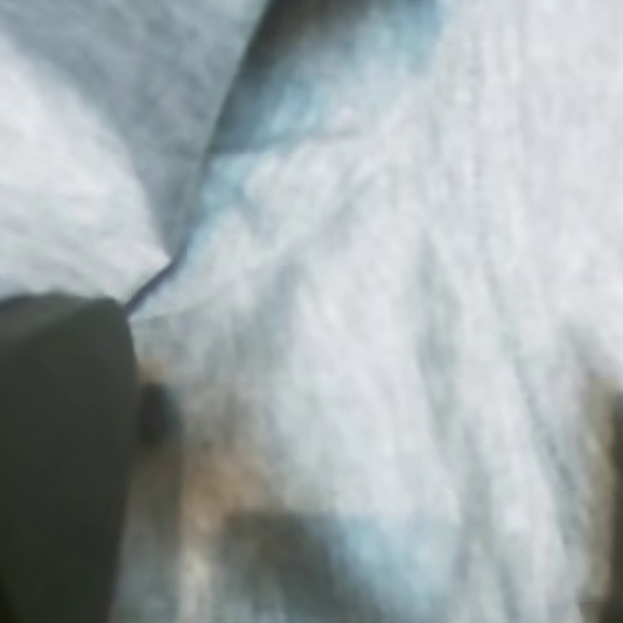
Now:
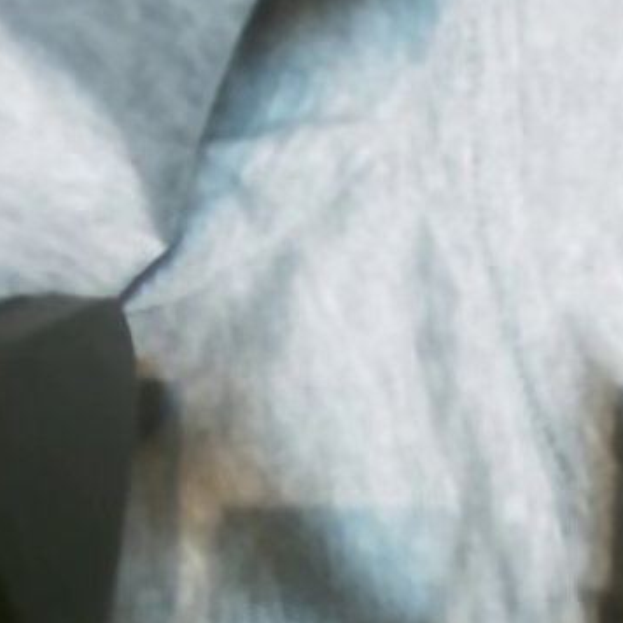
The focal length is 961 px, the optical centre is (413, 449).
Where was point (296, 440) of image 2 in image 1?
[299, 450]
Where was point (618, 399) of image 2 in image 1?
[619, 410]
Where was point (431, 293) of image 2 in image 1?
[433, 304]
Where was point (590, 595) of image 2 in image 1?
[591, 605]
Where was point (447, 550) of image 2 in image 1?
[448, 559]
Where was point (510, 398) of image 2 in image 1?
[511, 408]
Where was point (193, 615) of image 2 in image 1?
out of view
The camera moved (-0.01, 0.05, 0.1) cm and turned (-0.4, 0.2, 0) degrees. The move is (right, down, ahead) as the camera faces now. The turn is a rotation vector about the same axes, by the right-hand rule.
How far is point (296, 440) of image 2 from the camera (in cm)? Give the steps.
Same point in image 1: (299, 450)
Lens distortion: small
Without the rotation = (299, 450) rotated by (0.4, -0.2, 0) degrees = (296, 443)
Shift in y = 443 - 440 = 3 px, too small to triangulate
Depth ~ 15.5 cm
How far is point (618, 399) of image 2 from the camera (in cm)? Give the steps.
Same point in image 1: (619, 410)
Lens distortion: small
Without the rotation = (619, 410) rotated by (0.4, -0.2, 0) degrees = (616, 403)
Shift in y = 403 - 399 = 4 px, too small to triangulate
Depth ~ 15.8 cm
